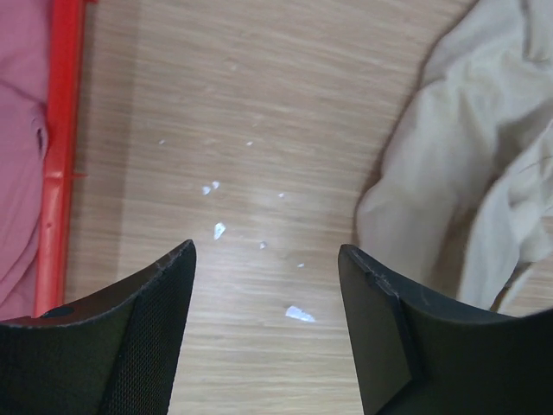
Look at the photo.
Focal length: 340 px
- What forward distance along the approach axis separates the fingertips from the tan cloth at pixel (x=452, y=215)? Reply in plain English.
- Around 16.2 centimetres to go.
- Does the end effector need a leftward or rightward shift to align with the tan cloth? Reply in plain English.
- For the tan cloth, it's right.
